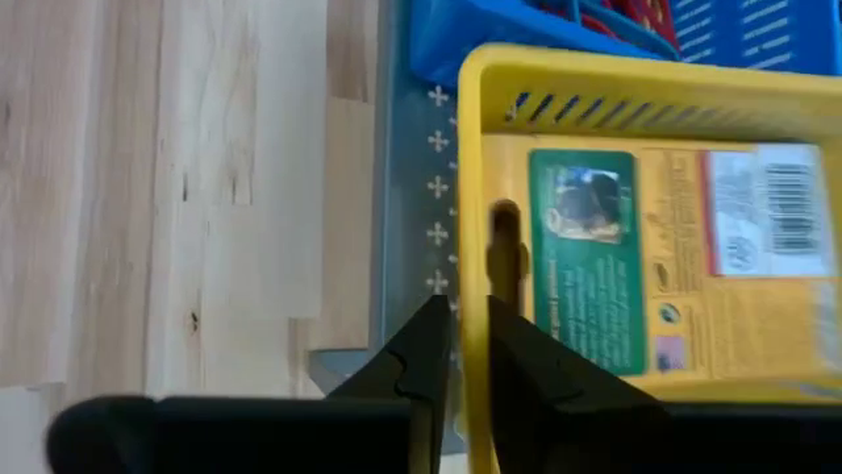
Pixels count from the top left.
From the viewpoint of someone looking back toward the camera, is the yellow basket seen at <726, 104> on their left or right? Left
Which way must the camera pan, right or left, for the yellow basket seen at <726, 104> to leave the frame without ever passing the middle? Left
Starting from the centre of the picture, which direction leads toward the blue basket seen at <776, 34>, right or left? Right
